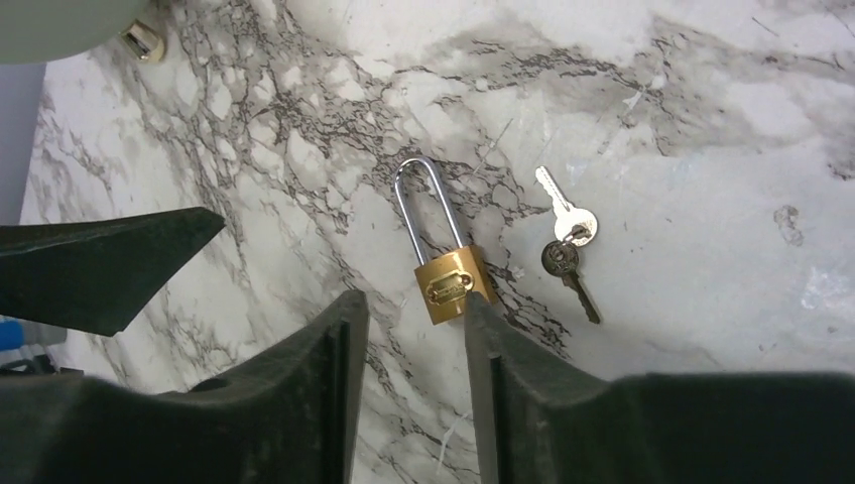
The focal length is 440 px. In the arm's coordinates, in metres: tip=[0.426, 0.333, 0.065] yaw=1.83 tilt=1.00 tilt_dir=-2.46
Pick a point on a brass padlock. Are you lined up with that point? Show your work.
Brass padlock: at (450, 285)
Spot straight below the gripper: (476, 288)
Error right in the picture ≈ -0.006 m
Error up in the picture ≈ 0.002 m
Picture right, in the arm's axes = (cos(yaw), sin(yaw)) = (cos(1.83), sin(1.83)) = (-0.256, 0.967)
Picture up, in the arm's axes = (-sin(yaw), cos(yaw)) = (-0.967, -0.256)
Move = error right × picture right + error up × picture up = -0.006 × (-0.256, 0.967) + 0.002 × (-0.967, -0.256) = (0.000, -0.006) m
Goal = tip + move = (0.426, 0.333) + (0.000, -0.006) = (0.426, 0.327) m
Length of the move = √(0.000² + (-0.006)²) = 0.006 m
Lined up (within 0.02 m)? 0.006 < 0.02, so yes
